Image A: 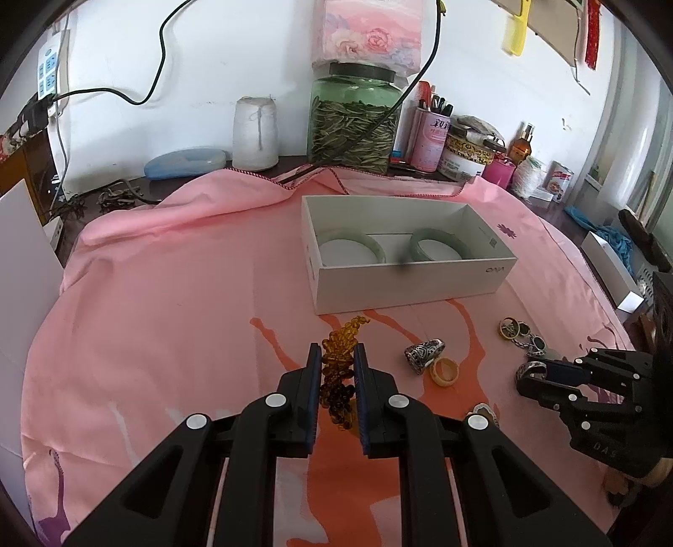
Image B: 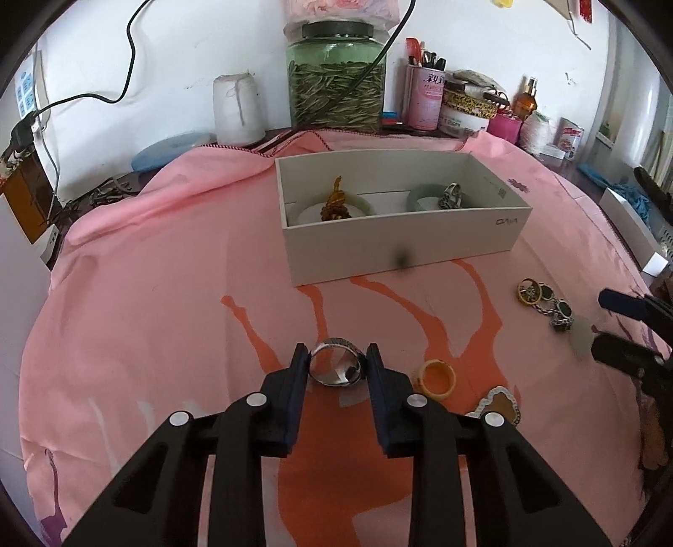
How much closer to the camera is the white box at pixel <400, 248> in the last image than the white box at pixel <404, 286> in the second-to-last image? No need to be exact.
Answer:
3 cm
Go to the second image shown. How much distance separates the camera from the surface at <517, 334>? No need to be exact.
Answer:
about 14 cm
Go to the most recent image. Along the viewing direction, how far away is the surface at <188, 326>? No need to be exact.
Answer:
about 14 cm
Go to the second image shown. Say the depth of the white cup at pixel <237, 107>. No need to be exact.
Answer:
about 27 cm
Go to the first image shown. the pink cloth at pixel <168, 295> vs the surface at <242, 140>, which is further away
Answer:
the surface at <242, 140>
